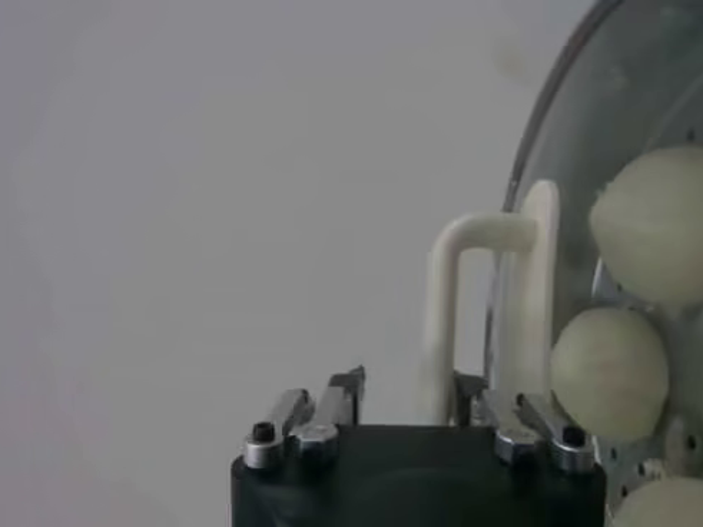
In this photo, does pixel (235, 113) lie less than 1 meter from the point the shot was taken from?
Yep.
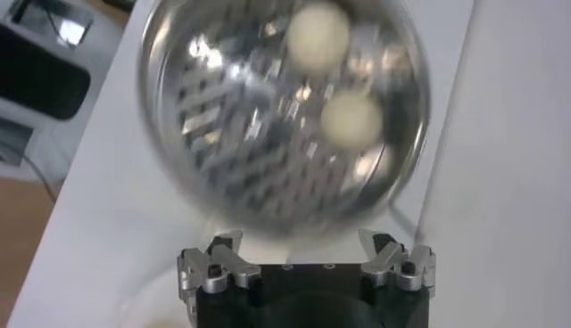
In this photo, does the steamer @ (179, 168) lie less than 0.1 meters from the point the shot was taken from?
Nope.
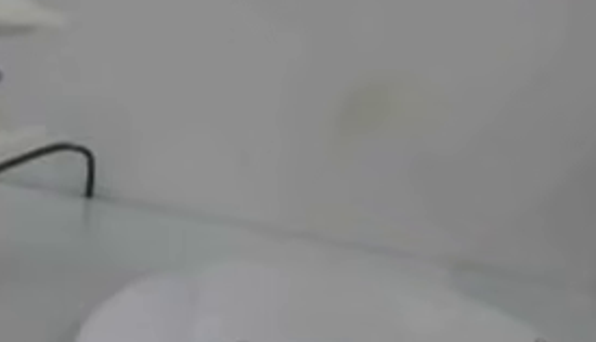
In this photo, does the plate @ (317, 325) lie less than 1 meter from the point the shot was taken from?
Yep.
